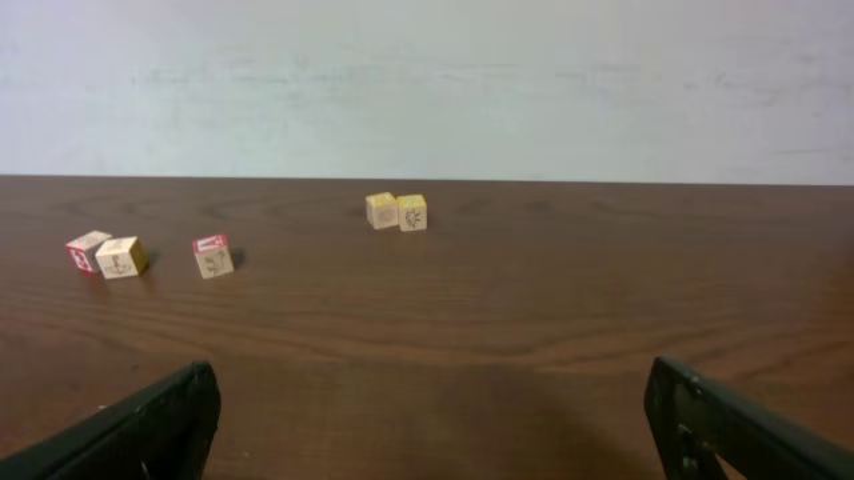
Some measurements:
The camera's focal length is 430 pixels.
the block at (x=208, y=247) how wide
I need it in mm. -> ~29 millimetres.
